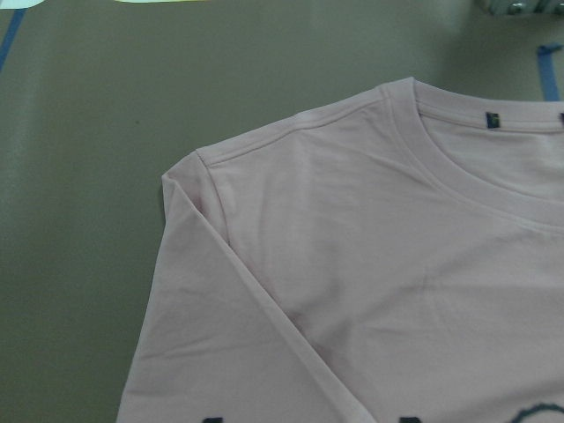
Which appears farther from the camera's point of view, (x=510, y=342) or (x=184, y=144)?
(x=184, y=144)

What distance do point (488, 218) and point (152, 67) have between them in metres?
0.251

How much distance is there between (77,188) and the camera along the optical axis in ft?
0.873

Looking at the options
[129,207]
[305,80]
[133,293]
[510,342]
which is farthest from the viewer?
[305,80]

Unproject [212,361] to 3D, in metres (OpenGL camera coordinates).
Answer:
(-0.037, -0.079, -0.218)

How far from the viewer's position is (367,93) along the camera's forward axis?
0.907 ft

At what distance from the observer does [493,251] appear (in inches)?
9.07

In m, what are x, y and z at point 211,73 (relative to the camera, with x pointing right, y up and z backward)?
(-0.051, 0.101, -0.296)

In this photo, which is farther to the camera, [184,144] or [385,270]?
[184,144]

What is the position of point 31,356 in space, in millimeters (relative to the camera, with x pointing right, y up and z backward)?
(-139, -79, -226)

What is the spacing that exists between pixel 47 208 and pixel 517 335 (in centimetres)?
28.5

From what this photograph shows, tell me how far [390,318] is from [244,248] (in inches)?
3.56

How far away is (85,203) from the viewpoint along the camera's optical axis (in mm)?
261

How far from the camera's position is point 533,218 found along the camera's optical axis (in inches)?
9.30

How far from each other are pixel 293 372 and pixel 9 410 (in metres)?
0.153

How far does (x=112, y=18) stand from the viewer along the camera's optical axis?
0.324m

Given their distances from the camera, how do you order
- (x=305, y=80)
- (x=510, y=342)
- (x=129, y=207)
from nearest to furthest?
(x=510, y=342), (x=129, y=207), (x=305, y=80)

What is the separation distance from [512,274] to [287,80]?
18.8 centimetres

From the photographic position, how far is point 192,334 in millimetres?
224

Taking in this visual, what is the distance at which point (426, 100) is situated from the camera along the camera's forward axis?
0.272 m

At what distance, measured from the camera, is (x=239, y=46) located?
0.997 feet

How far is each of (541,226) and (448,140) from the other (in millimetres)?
73

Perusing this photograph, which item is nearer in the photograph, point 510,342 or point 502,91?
point 510,342
